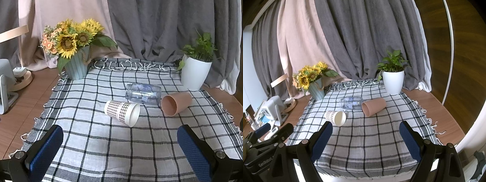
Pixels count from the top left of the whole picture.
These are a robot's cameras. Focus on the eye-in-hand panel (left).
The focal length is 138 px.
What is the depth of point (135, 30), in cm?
62.6
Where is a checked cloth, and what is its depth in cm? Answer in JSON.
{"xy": [121, 154], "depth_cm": 32.1}
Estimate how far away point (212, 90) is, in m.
0.602
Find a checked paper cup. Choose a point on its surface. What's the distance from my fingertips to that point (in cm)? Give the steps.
Where the fingertips would meet: pixel (120, 122), depth ≈ 13.1 cm
Checked paper cup: pixel (123, 113), depth ≈ 38.1 cm
Ahead = object depth - fingertip depth = 38.1 - 13.1 = 25.0 cm
Right of the fingertips ≈ 0.8 cm
Down from the fingertips ≈ 3.9 cm
Total distance = √(ahead² + right² + down²) = √(25.0² + 0.8² + 3.9²) = 25.3 cm
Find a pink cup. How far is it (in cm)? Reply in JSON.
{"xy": [175, 104], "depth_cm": 43.7}
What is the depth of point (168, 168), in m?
0.282
